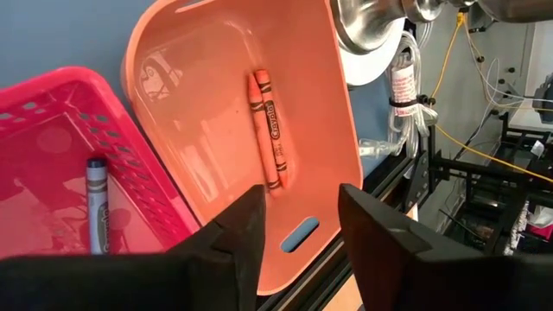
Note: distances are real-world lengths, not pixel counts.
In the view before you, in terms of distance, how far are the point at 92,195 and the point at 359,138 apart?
224 millimetres

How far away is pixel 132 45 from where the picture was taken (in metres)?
0.088

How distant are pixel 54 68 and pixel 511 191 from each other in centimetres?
218.6

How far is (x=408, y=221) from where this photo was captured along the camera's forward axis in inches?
2.88

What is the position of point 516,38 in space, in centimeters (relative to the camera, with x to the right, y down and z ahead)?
(289.0, -141.7, 333.5)

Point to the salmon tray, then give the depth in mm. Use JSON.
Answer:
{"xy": [328, 173], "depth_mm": 208}

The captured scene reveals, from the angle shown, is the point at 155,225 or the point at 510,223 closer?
the point at 155,225

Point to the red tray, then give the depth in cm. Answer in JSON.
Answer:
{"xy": [52, 173], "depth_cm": 12.8}

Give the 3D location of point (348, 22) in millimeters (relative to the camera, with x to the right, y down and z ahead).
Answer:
(47, -86, 180)

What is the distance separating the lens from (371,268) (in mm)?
78

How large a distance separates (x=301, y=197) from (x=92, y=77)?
6.48 inches

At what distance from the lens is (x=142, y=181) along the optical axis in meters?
0.123

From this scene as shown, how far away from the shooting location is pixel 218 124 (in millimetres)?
178

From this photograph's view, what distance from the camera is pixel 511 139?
3.559 meters

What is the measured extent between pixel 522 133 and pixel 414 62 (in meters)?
4.399

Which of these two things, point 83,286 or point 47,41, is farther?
point 47,41

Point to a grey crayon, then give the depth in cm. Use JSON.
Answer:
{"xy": [95, 203], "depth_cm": 13.6}

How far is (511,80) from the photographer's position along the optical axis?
138.47 inches

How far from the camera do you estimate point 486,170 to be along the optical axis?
80.59 inches

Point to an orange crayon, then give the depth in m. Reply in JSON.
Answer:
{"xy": [269, 130], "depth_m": 0.199}

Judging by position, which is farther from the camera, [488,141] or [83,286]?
[488,141]
